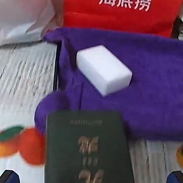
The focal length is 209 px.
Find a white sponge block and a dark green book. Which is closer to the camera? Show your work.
White sponge block: at (104, 70), depth ~ 29.5 cm
Dark green book: at (90, 169), depth ~ 17.3 cm
Compare the depths: 17.3 < 29.5
Closer to the camera: dark green book
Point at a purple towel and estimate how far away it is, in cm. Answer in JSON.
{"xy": [158, 85], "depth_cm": 33.6}
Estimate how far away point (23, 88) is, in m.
0.300
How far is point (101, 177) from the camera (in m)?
0.170
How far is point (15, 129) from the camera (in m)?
0.257
